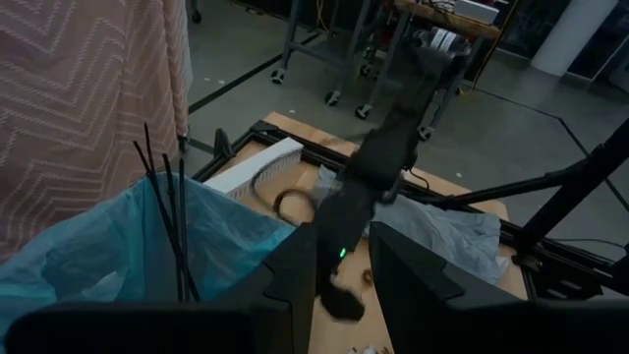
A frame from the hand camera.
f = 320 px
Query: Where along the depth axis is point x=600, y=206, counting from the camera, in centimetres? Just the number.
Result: 271.8
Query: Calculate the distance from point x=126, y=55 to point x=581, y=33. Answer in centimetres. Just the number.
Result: 629.9
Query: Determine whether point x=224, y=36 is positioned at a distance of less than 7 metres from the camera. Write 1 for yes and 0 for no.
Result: 1
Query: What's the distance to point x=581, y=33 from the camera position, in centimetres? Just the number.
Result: 484.4
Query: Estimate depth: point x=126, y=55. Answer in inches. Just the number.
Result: 44.3
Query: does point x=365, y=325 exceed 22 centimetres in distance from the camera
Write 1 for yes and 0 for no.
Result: 1
